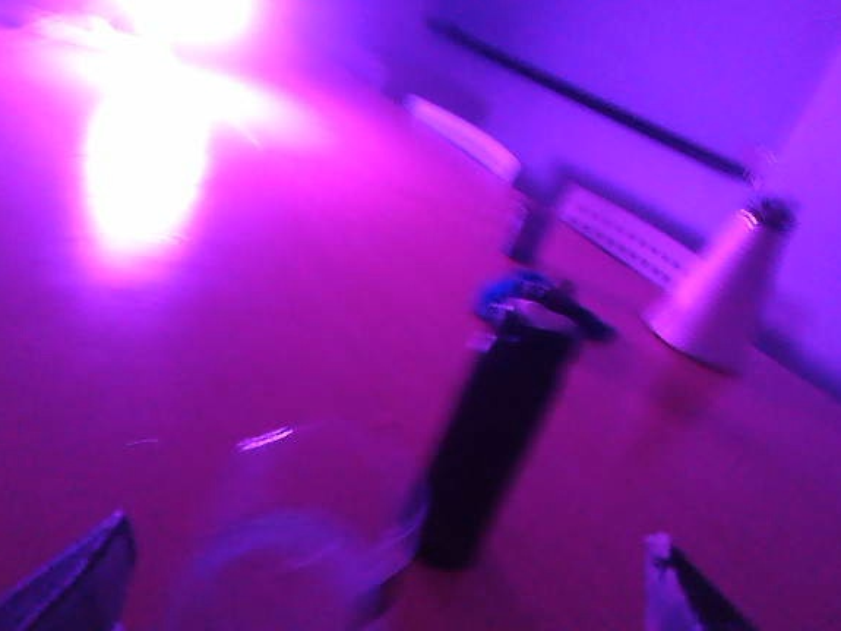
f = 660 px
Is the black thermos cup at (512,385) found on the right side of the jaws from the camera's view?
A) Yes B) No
A
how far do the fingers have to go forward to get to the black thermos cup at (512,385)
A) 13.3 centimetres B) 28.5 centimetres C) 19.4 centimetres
B
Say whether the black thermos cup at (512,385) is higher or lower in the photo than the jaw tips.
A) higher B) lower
A
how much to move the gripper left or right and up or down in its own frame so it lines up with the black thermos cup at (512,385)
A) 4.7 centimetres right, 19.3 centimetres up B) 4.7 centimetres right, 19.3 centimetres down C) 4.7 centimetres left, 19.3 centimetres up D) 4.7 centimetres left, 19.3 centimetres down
B
